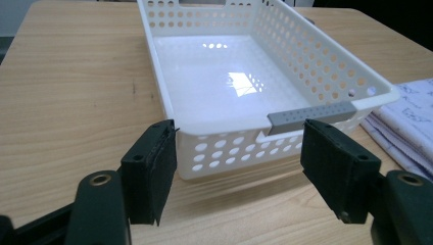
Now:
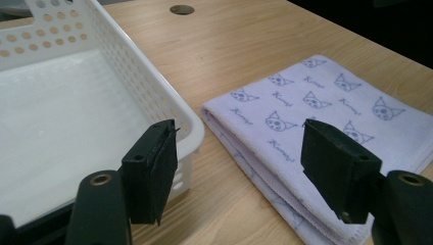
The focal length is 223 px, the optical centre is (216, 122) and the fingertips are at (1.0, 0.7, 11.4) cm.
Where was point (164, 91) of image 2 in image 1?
[357, 65]
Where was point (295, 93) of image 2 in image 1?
[422, 100]
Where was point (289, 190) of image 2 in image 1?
[430, 159]
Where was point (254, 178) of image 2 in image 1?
[391, 149]
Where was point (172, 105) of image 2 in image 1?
[364, 75]
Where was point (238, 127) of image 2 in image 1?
[384, 109]
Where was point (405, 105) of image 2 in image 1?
out of view
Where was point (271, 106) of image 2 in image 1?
[403, 104]
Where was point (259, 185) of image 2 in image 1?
[396, 155]
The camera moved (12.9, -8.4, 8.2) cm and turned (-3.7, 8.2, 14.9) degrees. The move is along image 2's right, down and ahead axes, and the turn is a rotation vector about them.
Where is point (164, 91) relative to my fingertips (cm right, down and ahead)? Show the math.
Match in image 1: (357, 65)
Lens distortion: small
Without the rotation = (357, 65) rotated by (3.7, -8.2, -14.9) degrees = (299, 25)
Parallax in x = 299 - 164 = 135 px
Pixels from centre = 299 - 216 = 83 px
Depth = (focal length * move right - pixels from centre * move ahead) / parallax = (223 * 12.9 - 83 * 8.2) / 135 = (2876.7 - 680.6) / 135 = 2196.1 / 135 = 16.3 cm
Right of the camera = (x - centre x) * depth / focal length = (164 - 216) * 16.3 / 223 = -3.8 cm
Down from the camera = (y - centre y) * depth / focal length = (91 - 122) * 16.3 / 223 = -2.3 cm
From the fingertips = (right, down, depth) - fingertips = (-3.8, -2.3, 16.3) - (1.0, 0.7, 11.4) = (-4.8, -3.0, 4.9) cm
Between the fingers? no
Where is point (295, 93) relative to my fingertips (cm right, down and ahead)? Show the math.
Match in image 1: (422, 100)
Lens distortion: small
Without the rotation = (422, 100) rotated by (3.7, -8.2, -14.9) degrees = (360, 45)
Parallax in x = 360 - 295 = 65 px
Pixels from centre = 360 - 216 = 144 px
Depth = (focal length * move right - pixels from centre * move ahead) / parallax = (223 * 12.9 - 144 * 8.2) / 65 = (2876.7 - 1180.8) / 65 = 1695.9 / 65 = 26.1 cm
Right of the camera = (x - centre x) * depth / focal length = (295 - 216) * 26.1 / 223 = 9.2 cm
Down from the camera = (y - centre y) * depth / focal length = (93 - 122) * 26.1 / 223 = -3.4 cm
From the fingertips = (right, down, depth) - fingertips = (9.2, -3.4, 26.1) - (1.0, 0.7, 11.4) = (8.2, -4.1, 14.7) cm
Between the fingers? no
